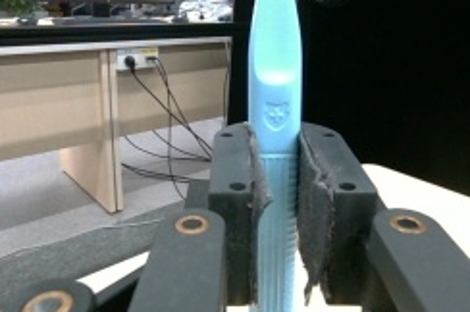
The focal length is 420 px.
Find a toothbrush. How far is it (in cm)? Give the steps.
Pixel: (276, 62)
Edges: (253, 129), (299, 129)
Span in pixels = 299 - 253 = 46 px
Real span: about 1.1 cm
Distance = focal length * real span / span in pixels = 420 * 1.1 / 46 = 10.0 cm
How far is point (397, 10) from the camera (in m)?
1.133
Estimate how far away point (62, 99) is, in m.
1.388
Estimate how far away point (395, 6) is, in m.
1.137
